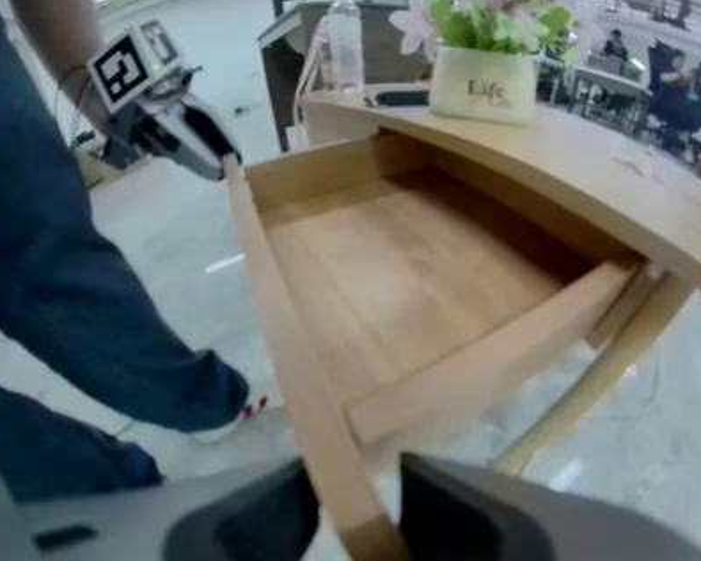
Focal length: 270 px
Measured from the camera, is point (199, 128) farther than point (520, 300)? Yes.
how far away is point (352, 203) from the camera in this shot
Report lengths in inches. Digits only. 13.5
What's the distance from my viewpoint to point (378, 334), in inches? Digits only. 7.8
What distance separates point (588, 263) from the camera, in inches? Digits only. 8.8
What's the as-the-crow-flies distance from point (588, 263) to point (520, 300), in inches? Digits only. 4.8
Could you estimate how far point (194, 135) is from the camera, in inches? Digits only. 10.5
